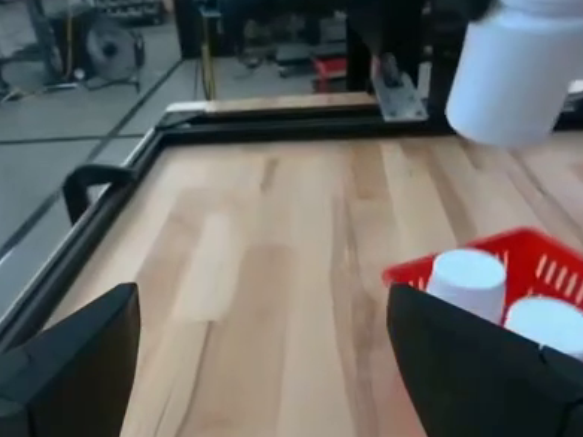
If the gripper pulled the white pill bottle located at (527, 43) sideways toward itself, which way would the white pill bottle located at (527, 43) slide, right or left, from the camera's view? Left.
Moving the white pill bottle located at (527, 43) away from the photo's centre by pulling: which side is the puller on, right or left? Right.
